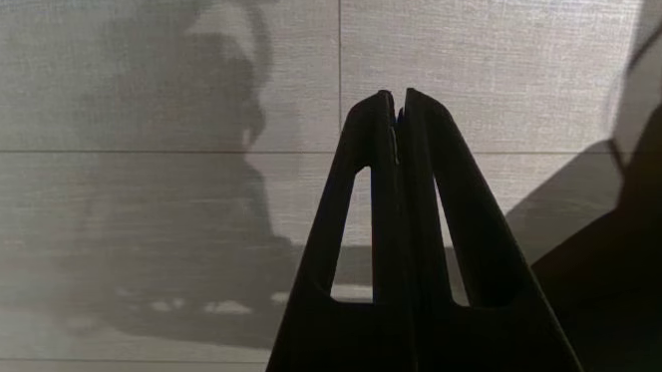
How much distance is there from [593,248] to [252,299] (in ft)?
0.864

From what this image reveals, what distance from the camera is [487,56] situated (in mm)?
422

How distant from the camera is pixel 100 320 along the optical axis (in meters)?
0.540

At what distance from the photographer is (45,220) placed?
495 mm

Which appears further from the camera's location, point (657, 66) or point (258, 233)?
point (258, 233)

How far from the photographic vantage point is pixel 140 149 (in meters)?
0.463

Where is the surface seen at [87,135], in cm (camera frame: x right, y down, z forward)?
(-17.1, -3.7, 45.9)

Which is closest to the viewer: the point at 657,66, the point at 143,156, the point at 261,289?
the point at 657,66

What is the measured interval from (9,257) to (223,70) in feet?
0.776

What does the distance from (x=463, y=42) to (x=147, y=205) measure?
0.836ft

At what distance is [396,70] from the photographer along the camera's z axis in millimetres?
429

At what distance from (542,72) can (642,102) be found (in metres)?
0.073

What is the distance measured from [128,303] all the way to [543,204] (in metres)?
0.331

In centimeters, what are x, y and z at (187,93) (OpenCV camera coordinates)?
(-9.7, -6.4, 44.1)

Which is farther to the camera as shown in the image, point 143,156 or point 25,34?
point 143,156

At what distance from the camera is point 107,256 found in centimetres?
50.8

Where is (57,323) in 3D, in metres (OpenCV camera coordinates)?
(-0.224, 0.111, 0.544)

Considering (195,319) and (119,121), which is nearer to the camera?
(119,121)

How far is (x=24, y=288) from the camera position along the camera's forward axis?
0.528 meters

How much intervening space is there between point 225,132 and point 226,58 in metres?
0.053

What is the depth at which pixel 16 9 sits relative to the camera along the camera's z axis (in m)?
0.419

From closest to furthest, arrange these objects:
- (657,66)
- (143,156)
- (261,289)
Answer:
1. (657,66)
2. (143,156)
3. (261,289)

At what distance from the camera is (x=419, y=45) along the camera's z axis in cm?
42.0
